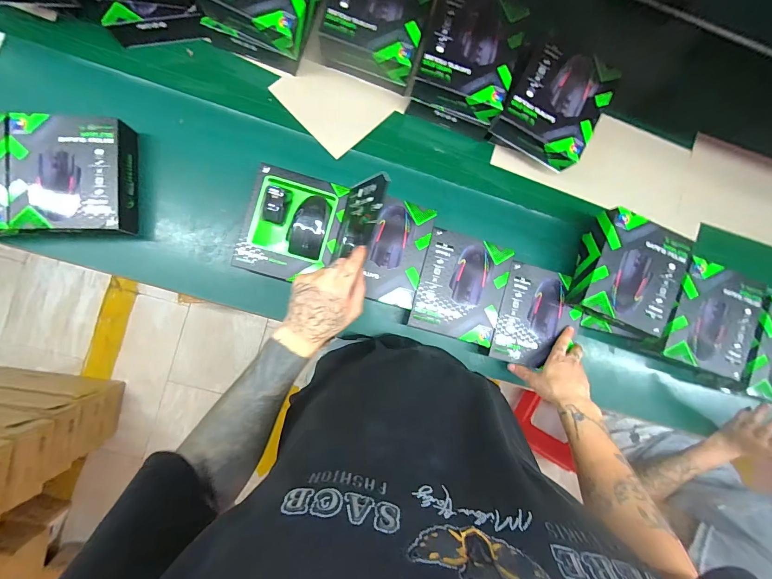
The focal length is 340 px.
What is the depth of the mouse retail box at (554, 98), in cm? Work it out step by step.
Opposite edges: (592, 54), (534, 160)
True span ≈ 21.4 cm
Span in pixels = √((592 - 534)² + (160 - 54)²) = 121 px
Depth = focal length · true span / span in pixels = 340 · 21.4 / 121 = 60.1 cm
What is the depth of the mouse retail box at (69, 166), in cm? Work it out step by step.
Opposite edges: (0, 175), (138, 175)
True span ≈ 22.9 cm
Span in pixels = 138 - 0 = 138 px
Depth = focal length · true span / span in pixels = 340 · 22.9 / 138 = 56.4 cm
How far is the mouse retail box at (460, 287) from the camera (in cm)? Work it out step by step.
Opposite edges: (474, 238), (447, 336)
True span ≈ 19.1 cm
Span in pixels = √((474 - 447)² + (336 - 238)²) = 102 px
Depth = focal length · true span / span in pixels = 340 · 19.1 / 102 = 63.7 cm
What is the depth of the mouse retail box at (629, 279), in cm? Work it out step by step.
Opposite edges: (644, 217), (605, 332)
True span ≈ 22.8 cm
Span in pixels = √((644 - 605)² + (332 - 217)²) = 121 px
Depth = focal length · true span / span in pixels = 340 · 22.8 / 121 = 64.1 cm
